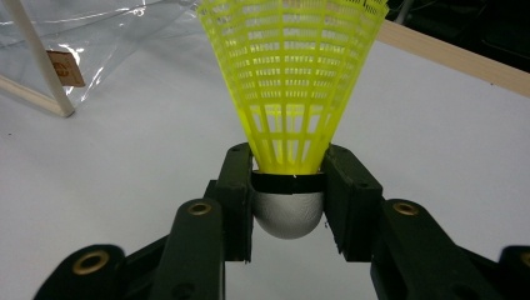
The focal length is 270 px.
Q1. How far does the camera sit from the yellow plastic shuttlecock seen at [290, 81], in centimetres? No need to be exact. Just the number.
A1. 8

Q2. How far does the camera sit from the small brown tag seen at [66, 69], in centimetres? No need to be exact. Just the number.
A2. 22

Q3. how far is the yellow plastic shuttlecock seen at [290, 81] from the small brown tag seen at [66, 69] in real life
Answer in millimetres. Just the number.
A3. 221

